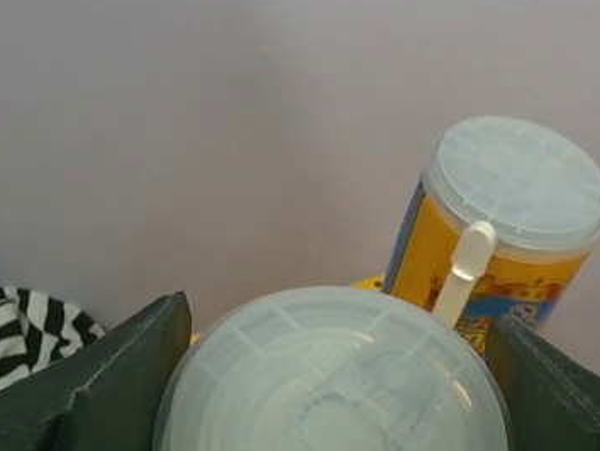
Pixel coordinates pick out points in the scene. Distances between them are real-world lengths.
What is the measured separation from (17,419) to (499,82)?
1.246ft

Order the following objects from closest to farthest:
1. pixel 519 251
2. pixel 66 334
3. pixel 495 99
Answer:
pixel 519 251 < pixel 495 99 < pixel 66 334

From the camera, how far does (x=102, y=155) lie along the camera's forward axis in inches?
21.69

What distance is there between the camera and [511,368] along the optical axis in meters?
0.12

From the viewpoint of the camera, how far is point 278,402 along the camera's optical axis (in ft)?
0.40

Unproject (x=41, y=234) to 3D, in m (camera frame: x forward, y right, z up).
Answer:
(0.648, -0.246, -0.009)

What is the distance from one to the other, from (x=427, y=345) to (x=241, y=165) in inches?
15.61

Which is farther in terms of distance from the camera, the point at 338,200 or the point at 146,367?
the point at 338,200

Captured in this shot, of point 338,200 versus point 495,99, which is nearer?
point 495,99

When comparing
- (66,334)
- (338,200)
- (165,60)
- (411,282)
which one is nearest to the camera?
(411,282)

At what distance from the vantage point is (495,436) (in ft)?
0.38

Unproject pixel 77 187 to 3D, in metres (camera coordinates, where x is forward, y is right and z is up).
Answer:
(0.587, -0.192, 0.033)

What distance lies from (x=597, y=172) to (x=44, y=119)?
17.56 inches

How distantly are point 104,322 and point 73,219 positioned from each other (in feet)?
0.49

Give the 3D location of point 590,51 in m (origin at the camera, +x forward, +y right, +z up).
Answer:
(0.378, 0.170, 0.102)

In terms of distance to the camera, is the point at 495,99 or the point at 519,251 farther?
the point at 495,99

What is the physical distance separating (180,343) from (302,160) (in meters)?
0.36

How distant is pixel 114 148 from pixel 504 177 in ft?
1.29

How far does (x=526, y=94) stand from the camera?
40.7 centimetres

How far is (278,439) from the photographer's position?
0.382 feet

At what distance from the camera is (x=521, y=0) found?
37.3 cm

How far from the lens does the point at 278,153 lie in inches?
19.50

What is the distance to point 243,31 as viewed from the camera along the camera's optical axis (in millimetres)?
439
